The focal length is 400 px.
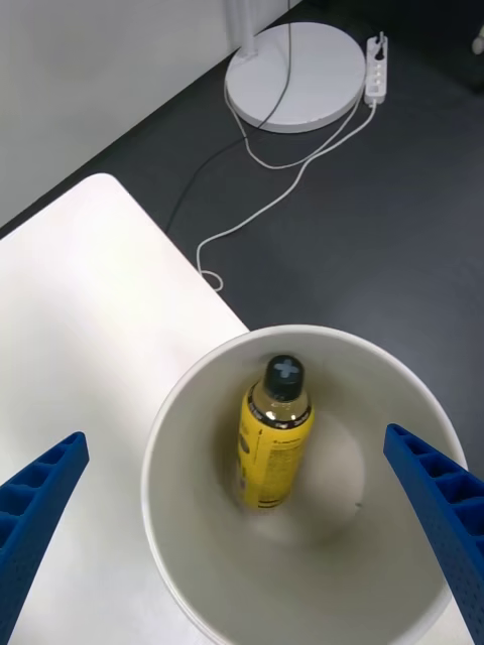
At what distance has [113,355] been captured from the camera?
551 mm

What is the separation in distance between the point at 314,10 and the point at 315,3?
4.9cm

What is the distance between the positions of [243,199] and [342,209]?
0.367 meters

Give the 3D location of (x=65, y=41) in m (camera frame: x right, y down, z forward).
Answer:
(-0.559, -0.922, 1.269)

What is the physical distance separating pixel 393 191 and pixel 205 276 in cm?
74.5

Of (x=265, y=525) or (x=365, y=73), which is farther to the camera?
(x=365, y=73)

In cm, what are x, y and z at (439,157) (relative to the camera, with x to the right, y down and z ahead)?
(74.3, -62.2, 144.9)

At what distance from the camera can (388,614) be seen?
238 millimetres

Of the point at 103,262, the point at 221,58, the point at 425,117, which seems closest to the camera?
the point at 103,262

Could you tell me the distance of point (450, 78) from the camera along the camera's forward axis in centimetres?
157.8

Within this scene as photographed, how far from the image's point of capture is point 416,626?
219 mm

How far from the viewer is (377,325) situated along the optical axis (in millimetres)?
1258

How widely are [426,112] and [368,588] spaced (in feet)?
5.718

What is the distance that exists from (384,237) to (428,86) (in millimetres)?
744

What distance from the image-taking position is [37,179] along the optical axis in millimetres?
1552

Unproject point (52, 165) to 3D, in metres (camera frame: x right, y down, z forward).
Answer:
(-0.731, -0.635, 1.555)

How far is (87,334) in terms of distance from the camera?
22.36 inches

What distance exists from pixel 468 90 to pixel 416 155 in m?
0.385

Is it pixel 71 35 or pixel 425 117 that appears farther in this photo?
pixel 425 117

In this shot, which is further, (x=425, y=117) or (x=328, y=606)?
(x=425, y=117)

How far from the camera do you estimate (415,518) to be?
0.935ft

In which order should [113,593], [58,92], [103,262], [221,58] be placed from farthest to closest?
[221,58] → [58,92] → [103,262] → [113,593]

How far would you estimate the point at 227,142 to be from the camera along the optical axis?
160.8 cm
